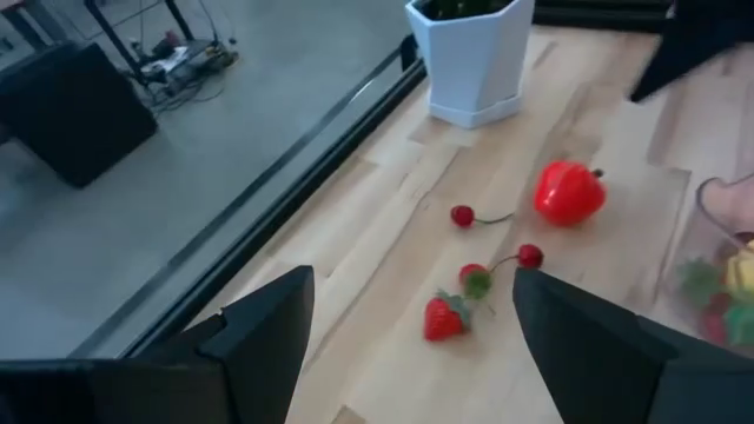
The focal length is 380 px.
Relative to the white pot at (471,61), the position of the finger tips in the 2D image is lower.
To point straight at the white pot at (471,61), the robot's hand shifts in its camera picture up.
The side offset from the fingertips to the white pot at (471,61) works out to 3.6 inches to the right.
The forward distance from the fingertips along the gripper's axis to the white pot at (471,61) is 14.4 inches.
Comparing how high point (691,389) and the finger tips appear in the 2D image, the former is lower.
